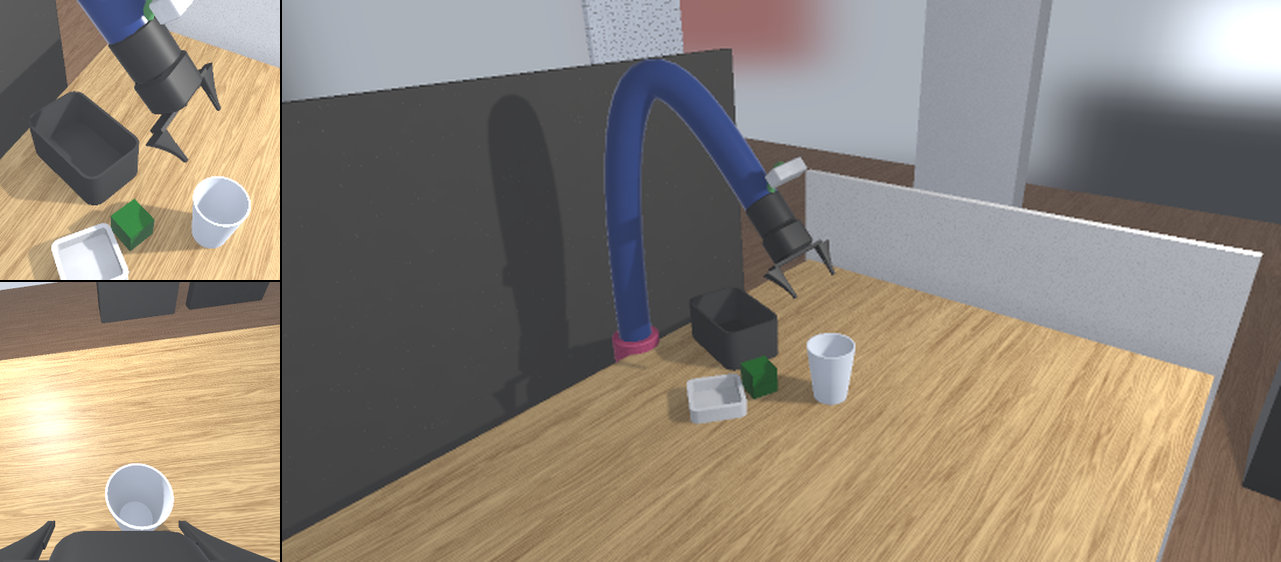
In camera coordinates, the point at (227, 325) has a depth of 258.3 cm.
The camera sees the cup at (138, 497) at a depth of 34.1 cm.
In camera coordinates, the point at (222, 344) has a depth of 66.3 cm.
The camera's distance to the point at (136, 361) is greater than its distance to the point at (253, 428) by 13.8 cm.
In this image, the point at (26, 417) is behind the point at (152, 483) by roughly 15.1 cm.
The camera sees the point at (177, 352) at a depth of 63.5 cm.
